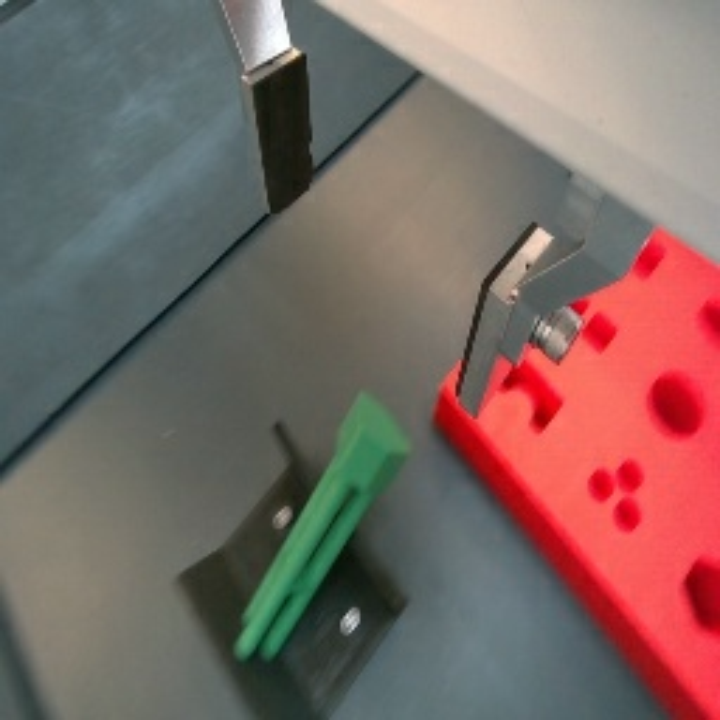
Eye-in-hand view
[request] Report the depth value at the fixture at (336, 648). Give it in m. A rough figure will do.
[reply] Roughly 0.31 meters from the viewpoint.
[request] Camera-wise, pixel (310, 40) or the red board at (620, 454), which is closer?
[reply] The red board at (620, 454) is closer.
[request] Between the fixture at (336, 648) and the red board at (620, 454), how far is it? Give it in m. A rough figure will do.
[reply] My estimate is 0.22 meters.
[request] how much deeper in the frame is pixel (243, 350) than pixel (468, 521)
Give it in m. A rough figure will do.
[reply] 0.06 meters more distance.
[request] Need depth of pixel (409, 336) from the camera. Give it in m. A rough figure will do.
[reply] Looks like 0.39 meters.
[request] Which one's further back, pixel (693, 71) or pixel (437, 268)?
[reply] pixel (437, 268)
